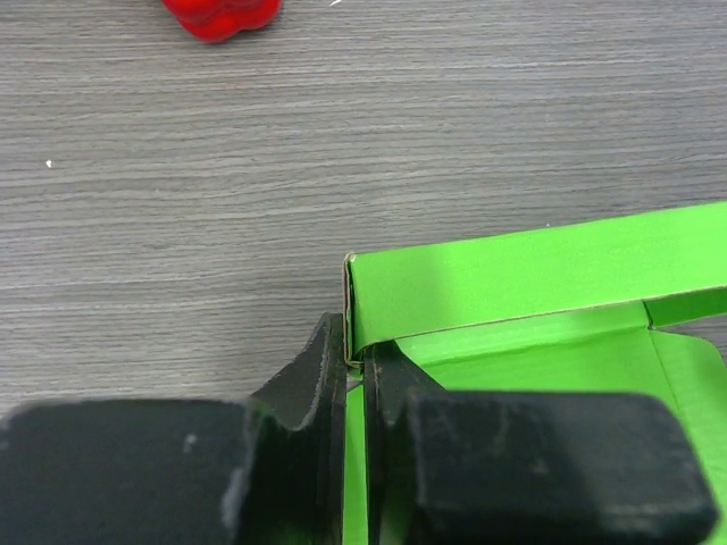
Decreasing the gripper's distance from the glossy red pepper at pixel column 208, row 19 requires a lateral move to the left.
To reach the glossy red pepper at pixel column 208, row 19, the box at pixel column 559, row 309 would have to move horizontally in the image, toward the left.
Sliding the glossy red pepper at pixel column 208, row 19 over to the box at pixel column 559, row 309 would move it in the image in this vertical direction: down.
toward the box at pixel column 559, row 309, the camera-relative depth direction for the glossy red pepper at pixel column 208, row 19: closer
